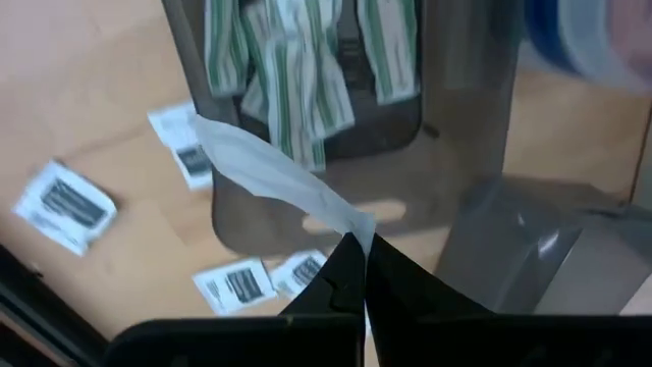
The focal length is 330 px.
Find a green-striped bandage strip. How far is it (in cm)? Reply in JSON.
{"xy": [225, 42], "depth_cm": 17.8}
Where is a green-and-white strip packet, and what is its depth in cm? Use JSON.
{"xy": [385, 15], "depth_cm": 18.9}
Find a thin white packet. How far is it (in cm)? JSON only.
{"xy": [64, 207], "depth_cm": 22.1}
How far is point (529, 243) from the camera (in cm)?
19.9
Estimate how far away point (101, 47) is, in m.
0.183
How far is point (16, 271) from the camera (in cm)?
23.5
